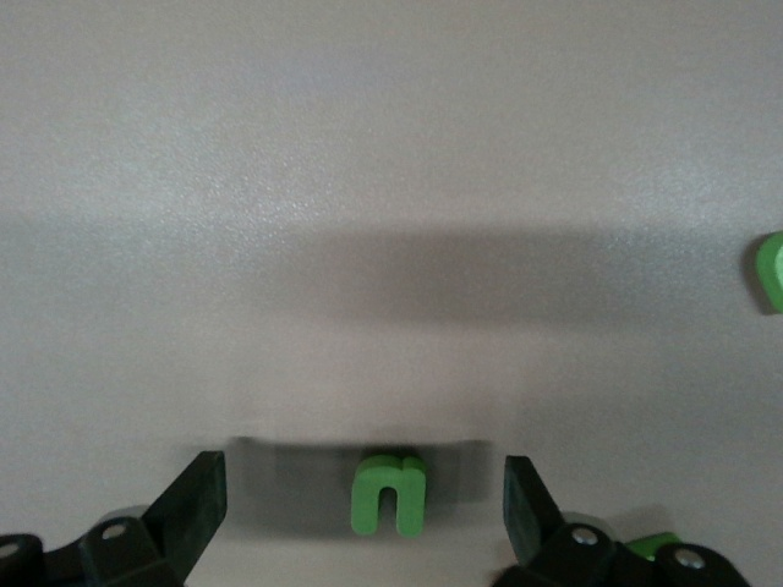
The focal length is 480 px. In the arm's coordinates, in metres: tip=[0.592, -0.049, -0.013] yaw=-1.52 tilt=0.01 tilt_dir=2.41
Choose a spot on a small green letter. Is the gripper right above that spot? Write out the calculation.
Small green letter: pixel (404, 476)
Where the gripper would land: (365, 478)
Offset right in the picture ≈ 0.013 m
Offset up in the picture ≈ 0.007 m
Picture right, in the arm's axes = (cos(yaw), sin(yaw)) = (cos(-1.52), sin(-1.52)) = (0.051, -0.999)
Picture up, in the arm's axes = (-sin(yaw), cos(yaw)) = (0.999, 0.051)
Move = offset right × picture right + offset up × picture up = 0.013 × (0.051, -0.999) + 0.007 × (0.999, 0.051) = (0.008, -0.013) m
New position = tip + move = (0.592, -0.049) + (0.008, -0.013) = (0.600, -0.062) m
Length of the move = √(0.008² + (-0.013)²) = 0.015 m
Lined up (within 0.02 m)? 0.015 < 0.02, so yes
